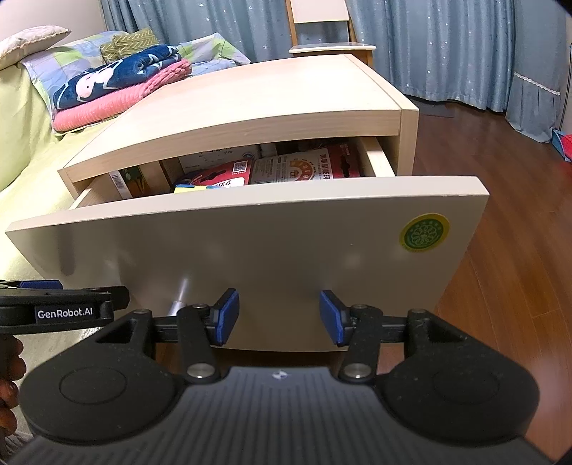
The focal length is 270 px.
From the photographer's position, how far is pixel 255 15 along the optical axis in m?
1.168

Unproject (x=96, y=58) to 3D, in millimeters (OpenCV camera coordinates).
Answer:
(-930, -859, 835)

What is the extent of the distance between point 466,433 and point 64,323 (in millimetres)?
157

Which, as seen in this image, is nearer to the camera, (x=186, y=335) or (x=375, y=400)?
(x=375, y=400)

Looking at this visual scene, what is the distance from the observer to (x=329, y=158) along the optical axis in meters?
0.263

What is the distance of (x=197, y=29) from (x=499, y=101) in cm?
208.3

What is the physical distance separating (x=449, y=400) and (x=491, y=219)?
3.117 ft

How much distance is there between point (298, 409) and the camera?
46 mm

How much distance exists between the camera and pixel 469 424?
0.110 ft

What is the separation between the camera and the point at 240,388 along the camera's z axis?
0.052m

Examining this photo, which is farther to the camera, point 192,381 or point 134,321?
point 134,321

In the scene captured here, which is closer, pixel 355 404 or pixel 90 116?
pixel 355 404

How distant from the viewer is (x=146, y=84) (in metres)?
0.669

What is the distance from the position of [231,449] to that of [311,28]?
1591 millimetres

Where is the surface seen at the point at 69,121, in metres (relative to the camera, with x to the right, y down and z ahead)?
(-0.803, -0.418, 0.678)

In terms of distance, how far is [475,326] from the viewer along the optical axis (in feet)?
1.659

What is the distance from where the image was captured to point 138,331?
7.2 centimetres
